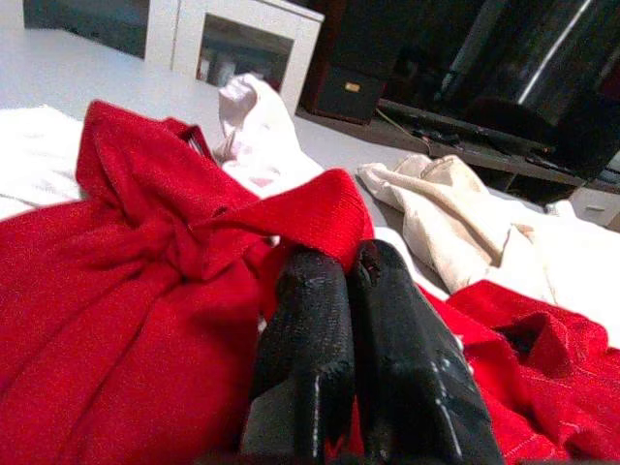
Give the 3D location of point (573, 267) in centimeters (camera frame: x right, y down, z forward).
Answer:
(27.6, 3.6, 41.9)

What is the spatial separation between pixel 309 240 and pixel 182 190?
6.60 inches

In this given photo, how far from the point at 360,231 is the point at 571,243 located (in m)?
0.546

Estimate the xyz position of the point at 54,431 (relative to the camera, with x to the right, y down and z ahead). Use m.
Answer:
(-0.085, 0.065, 0.130)

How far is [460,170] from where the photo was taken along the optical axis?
0.525m

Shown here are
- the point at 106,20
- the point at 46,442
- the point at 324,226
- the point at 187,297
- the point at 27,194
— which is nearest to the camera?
the point at 324,226

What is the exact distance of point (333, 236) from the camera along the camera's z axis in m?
0.083

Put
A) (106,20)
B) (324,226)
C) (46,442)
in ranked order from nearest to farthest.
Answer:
(324,226), (46,442), (106,20)

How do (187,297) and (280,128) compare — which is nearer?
(187,297)

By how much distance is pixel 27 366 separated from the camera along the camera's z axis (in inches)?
5.55

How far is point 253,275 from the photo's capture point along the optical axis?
0.772 ft

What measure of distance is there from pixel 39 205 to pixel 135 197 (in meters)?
0.084

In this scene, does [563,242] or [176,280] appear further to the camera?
[563,242]

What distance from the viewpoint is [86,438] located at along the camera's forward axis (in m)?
0.131

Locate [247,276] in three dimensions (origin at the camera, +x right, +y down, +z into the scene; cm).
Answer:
(-3.8, 2.5, 22.8)

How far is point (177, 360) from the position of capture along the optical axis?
164 millimetres

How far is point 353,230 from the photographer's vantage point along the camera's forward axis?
0.086m

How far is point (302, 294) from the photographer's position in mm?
68

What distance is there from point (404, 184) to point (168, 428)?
16.86 inches

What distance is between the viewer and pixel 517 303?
0.964 feet

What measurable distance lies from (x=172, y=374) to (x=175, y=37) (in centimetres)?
103.9

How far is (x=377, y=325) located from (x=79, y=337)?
0.140 metres
